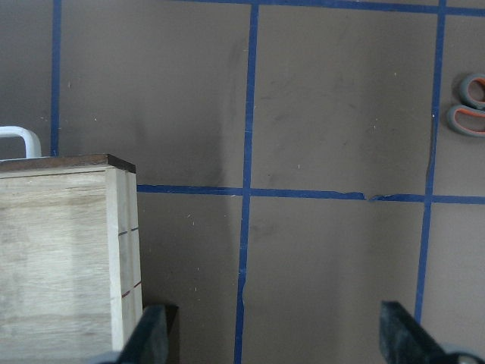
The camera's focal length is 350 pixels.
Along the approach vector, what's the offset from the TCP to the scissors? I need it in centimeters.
30.4 cm

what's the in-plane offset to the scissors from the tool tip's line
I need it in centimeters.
27.9 cm to the right / 12.5 cm up

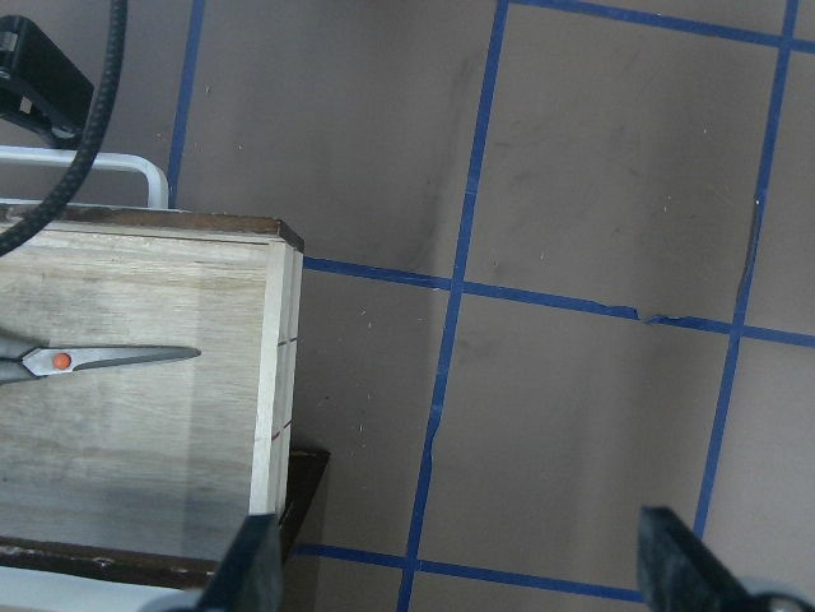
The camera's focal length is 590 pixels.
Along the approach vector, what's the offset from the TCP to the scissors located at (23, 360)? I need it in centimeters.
20.4 cm

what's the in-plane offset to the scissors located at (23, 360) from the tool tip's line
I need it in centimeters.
25.4 cm to the left / 0.4 cm up

